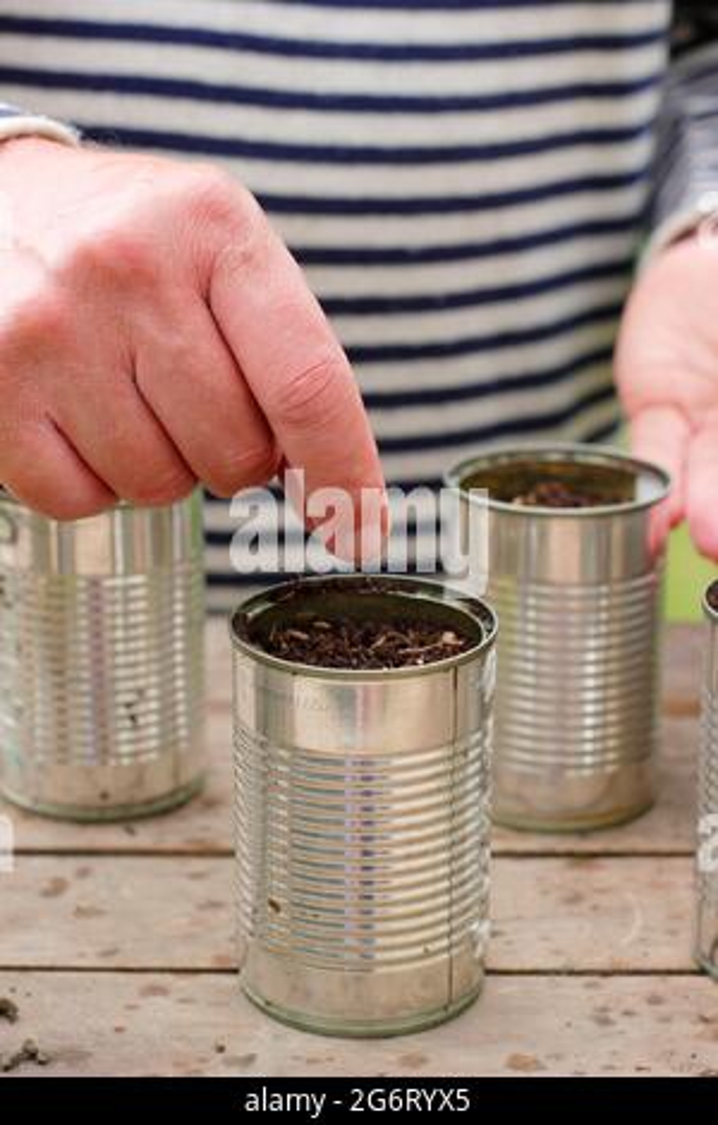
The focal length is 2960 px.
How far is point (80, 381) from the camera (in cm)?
82.6
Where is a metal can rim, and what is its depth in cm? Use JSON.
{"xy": [369, 673], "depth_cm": 78.4}
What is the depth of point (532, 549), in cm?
91.9
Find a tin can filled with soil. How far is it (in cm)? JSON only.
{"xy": [362, 800], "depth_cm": 79.8}
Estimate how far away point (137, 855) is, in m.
0.908
